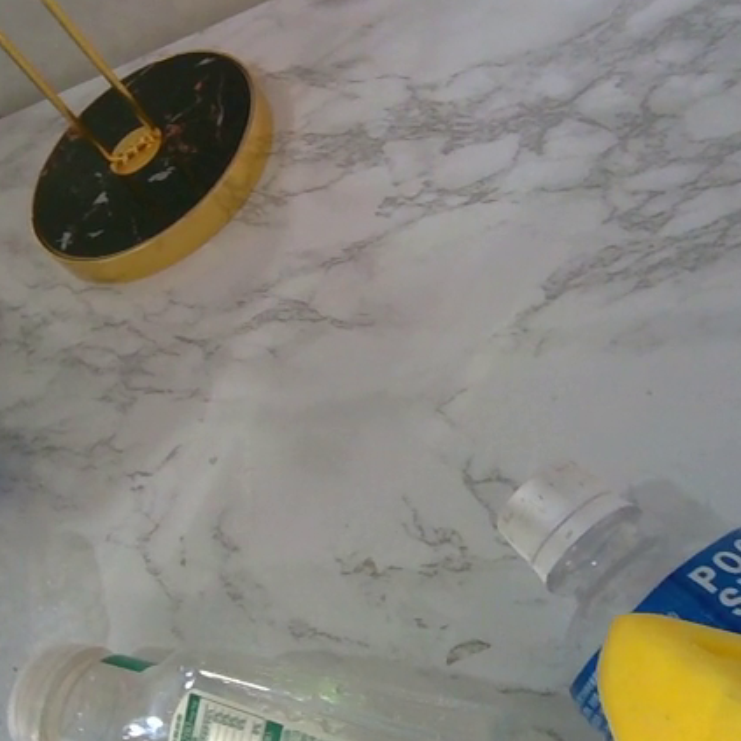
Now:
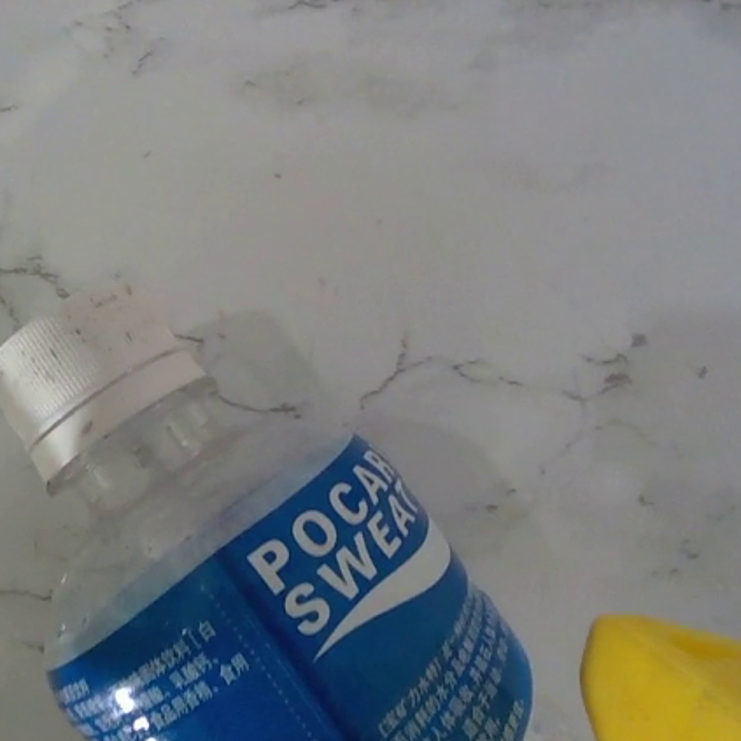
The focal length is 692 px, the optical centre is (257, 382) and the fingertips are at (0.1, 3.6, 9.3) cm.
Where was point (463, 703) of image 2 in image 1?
out of view
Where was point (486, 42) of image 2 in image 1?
out of view
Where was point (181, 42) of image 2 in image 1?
[561, 330]
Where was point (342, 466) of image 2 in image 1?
[740, 532]
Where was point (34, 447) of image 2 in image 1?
[540, 550]
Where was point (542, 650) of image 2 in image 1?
out of view
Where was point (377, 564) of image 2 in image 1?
out of view
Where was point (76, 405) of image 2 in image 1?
[564, 518]
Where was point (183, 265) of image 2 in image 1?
[594, 459]
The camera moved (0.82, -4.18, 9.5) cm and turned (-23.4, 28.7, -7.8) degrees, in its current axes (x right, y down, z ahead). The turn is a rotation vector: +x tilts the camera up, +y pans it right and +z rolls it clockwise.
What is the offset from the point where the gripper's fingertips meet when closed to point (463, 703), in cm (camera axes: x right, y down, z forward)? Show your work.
Same point in image 1: out of view, so can't triangulate
Depth ~ 8.7 cm
Right of the camera = (x - centre x) * depth / focal length = (463 - 257) * 8.7 / 692 = 2.6 cm
Down from the camera = (y - centre y) * depth / focal length = (703 - 382) * 8.7 / 692 = 4.0 cm
Offset = (right, down, depth) - fingertips = (2.6, 4.0, 8.7) - (0.1, 3.6, 9.3) = (2.5, 0.4, -0.6) cm
Is that point where the fingertips would close? maybe
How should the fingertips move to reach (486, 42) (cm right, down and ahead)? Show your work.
Same point in image 1: out of view, so can't triangulate
Depth ~ 15.9 cm
Right of the camera = (x - centre x) * depth / focal length = (486 - 257) * 15.9 / 692 = 5.3 cm
Down from the camera = (y - centre y) * depth / focal length = (42 - 382) * 15.9 / 692 = -7.8 cm
Offset = (right, down, depth) - fingertips = (5.3, -7.8, 15.9) - (0.1, 3.6, 9.3) = (5.2, -11.4, 6.6) cm
Is that point where the fingertips would close? no
